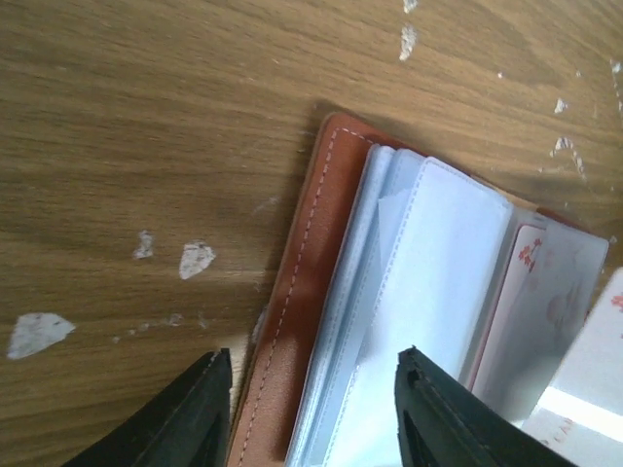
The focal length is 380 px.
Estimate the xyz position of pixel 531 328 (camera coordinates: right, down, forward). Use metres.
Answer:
(0.087, 0.036, 0.150)

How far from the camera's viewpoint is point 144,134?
80 mm

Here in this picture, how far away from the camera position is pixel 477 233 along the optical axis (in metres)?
0.119

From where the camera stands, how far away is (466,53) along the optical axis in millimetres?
121

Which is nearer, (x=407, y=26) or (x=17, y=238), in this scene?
(x=17, y=238)

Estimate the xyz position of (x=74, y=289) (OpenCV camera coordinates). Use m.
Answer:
(-0.049, 0.011, 0.078)

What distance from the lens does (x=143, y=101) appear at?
0.078 metres

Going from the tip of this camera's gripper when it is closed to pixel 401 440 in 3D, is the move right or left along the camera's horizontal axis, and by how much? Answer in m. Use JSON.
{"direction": "right", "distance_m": 0.021}

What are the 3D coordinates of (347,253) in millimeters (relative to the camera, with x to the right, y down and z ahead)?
(10, 4, 101)

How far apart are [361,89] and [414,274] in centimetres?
5.3

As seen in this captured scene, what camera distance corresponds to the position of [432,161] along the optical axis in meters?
0.100

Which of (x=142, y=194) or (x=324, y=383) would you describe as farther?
(x=324, y=383)

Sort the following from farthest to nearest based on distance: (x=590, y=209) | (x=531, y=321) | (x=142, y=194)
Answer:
1. (x=590, y=209)
2. (x=531, y=321)
3. (x=142, y=194)

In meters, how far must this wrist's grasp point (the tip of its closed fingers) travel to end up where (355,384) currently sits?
0.014

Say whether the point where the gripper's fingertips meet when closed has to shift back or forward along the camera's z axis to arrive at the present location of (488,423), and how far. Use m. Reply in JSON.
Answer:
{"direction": "back", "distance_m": 0.037}

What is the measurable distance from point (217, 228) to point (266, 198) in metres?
0.014

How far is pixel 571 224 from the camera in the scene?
17.3 cm

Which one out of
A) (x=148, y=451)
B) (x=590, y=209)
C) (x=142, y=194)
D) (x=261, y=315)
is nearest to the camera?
(x=148, y=451)

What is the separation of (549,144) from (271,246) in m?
0.127

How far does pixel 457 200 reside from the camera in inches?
4.28

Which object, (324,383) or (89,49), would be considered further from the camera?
(324,383)

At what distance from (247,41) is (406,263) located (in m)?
0.067

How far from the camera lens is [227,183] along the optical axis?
0.090 metres

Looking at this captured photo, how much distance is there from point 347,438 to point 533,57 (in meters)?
0.145

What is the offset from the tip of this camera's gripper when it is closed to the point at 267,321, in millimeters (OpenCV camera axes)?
(-12, -12, 6)

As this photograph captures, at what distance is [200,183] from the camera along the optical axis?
8.7cm
